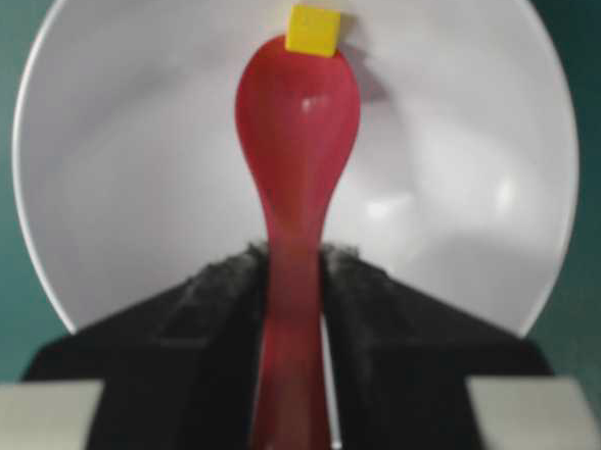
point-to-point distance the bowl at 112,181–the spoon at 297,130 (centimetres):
8.0
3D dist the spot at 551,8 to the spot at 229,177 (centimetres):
12.6
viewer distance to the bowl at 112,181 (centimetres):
22.8
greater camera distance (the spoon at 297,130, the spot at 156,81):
spot at 156,81
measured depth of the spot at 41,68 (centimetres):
20.3
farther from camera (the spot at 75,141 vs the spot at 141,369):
spot at 75,141
